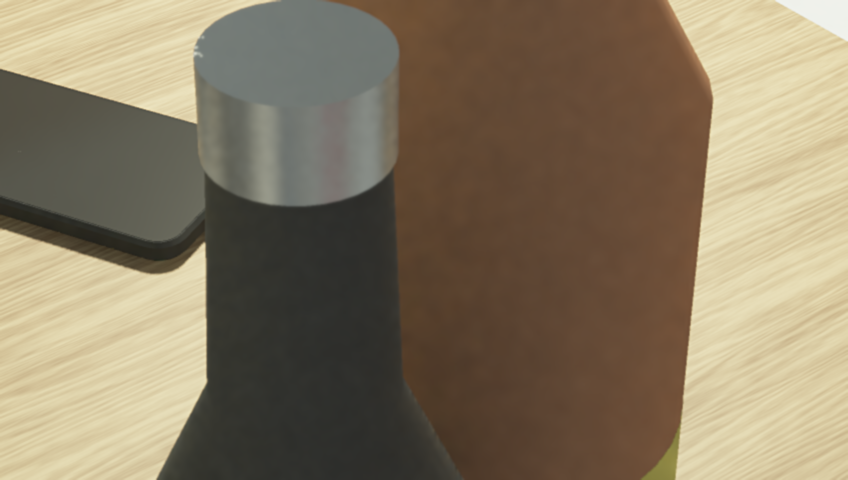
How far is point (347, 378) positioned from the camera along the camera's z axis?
0.351 metres

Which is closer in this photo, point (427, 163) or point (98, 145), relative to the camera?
point (427, 163)

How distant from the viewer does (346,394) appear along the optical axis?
35.2 cm

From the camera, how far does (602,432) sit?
0.456 metres

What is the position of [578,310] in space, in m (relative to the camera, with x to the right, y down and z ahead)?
(0.029, 0.013, 0.434)

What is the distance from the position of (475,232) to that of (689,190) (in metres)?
0.048

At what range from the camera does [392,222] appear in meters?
0.346

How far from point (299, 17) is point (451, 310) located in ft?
0.344

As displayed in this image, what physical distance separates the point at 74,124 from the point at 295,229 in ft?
1.728

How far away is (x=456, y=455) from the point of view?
1.482ft

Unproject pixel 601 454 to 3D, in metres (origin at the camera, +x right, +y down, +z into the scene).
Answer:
(0.036, 0.043, 0.460)

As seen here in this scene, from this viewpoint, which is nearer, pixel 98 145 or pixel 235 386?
pixel 235 386

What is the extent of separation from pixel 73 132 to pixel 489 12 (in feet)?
1.487

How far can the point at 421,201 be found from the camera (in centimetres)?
41.8

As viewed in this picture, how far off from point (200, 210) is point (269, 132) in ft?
1.586

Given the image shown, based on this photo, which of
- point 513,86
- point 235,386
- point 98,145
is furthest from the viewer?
point 98,145

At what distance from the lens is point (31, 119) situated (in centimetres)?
84.9

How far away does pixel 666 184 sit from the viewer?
1.411 ft

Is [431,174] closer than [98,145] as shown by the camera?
Yes

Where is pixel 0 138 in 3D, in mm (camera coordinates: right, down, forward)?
(-156, -37, 838)

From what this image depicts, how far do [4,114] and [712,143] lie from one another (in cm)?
26.5

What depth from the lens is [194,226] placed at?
2.615 feet

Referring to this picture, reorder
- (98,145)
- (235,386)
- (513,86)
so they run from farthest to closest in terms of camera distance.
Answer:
(98,145)
(513,86)
(235,386)
